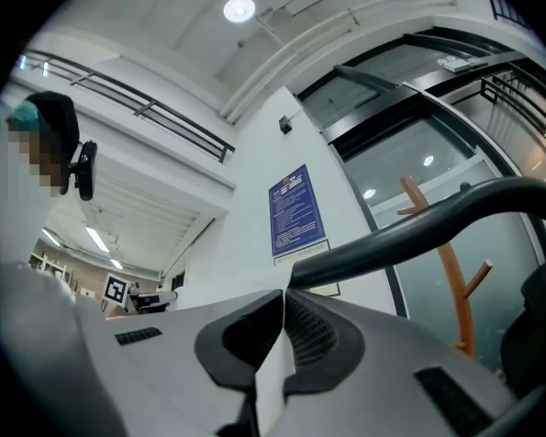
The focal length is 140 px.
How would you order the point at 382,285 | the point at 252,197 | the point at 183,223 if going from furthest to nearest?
the point at 183,223
the point at 252,197
the point at 382,285

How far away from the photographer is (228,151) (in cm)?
222.8

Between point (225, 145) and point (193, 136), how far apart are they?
0.528 meters

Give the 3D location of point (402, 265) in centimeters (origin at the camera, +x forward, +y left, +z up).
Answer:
(49.2, -62.7, -23.1)

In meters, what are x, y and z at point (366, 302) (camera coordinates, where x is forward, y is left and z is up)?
(0.332, -0.285, -0.261)

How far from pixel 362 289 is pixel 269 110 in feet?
7.555

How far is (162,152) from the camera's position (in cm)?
105.7

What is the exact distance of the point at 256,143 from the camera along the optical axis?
1.522m

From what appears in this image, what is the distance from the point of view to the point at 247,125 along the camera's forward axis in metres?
2.332

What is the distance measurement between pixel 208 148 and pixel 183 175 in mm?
932

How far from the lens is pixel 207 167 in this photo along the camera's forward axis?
128.7 cm

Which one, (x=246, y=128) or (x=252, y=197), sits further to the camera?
(x=246, y=128)

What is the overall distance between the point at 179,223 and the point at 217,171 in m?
1.261

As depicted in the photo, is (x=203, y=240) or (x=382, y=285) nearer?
(x=382, y=285)

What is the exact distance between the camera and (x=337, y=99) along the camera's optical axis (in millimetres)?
1502

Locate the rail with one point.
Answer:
(429, 231)

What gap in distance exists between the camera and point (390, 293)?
30.7 cm

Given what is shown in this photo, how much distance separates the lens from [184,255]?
248.2 cm
